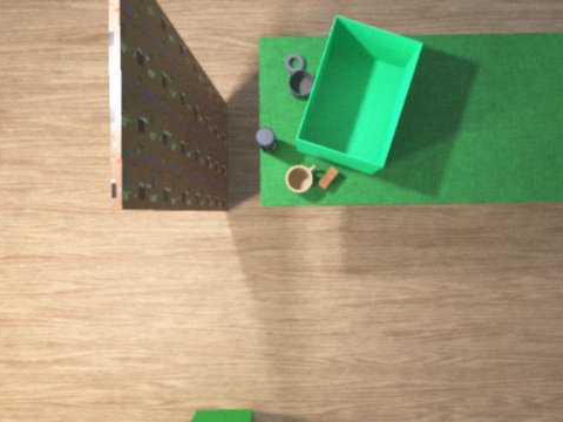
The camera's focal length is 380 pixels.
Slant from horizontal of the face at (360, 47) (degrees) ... 90
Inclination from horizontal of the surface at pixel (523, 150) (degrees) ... 0
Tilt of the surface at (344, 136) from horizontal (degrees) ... 0
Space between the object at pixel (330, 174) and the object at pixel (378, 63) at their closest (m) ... 0.018
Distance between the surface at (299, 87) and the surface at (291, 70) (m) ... 0.052
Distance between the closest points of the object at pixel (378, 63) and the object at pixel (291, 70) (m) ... 0.058
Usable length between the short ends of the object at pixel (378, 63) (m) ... 0.328
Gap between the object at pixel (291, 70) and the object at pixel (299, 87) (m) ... 0.011
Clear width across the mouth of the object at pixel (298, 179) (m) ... 0.066
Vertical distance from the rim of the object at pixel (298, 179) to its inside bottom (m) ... 0.064
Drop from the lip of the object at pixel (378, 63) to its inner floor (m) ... 0.172
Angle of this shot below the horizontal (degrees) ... 87
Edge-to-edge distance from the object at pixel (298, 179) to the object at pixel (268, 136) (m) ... 0.075
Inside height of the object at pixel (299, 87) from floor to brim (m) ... 0.049
